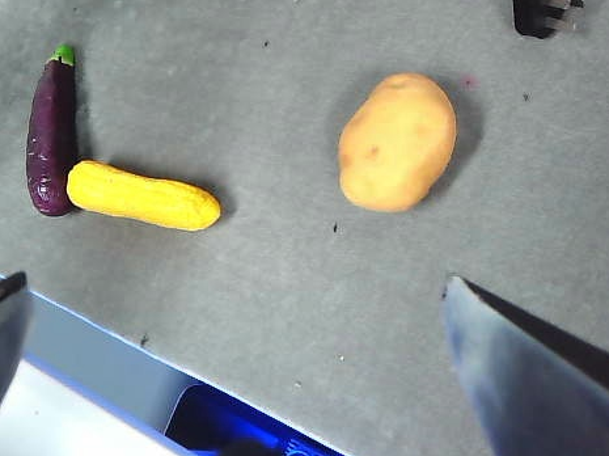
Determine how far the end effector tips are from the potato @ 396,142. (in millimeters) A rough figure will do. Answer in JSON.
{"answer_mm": 241}
